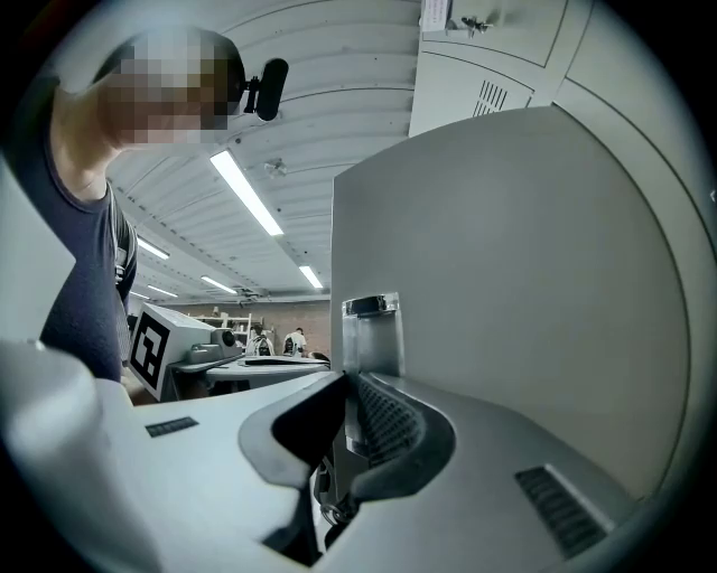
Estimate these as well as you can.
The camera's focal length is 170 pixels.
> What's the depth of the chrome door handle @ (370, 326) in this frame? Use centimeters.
About 11 cm.
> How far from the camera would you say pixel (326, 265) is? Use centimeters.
Its depth is about 374 cm.
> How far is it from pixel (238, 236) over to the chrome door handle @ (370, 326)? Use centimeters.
325 cm or so.
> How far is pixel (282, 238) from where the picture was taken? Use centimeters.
The depth is 266 cm.
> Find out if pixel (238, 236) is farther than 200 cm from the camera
yes
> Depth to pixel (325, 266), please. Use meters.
Approximately 3.77 m.
